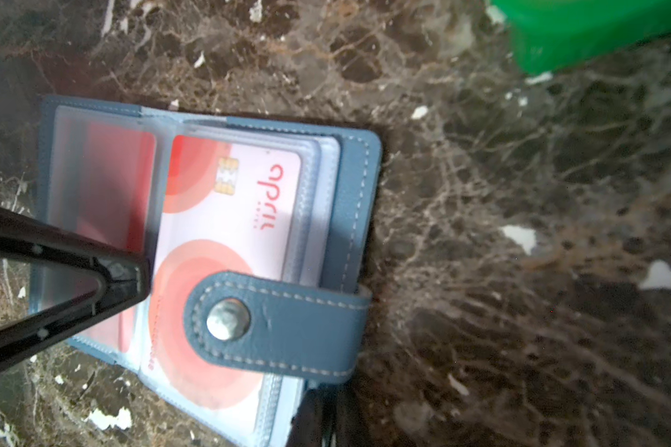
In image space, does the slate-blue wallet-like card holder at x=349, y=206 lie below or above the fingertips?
above

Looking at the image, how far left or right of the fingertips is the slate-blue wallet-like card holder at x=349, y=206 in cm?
right: 0.6

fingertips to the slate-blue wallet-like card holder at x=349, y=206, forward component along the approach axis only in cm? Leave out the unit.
2.3

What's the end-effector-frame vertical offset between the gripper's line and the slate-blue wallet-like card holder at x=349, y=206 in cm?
up: 5.0

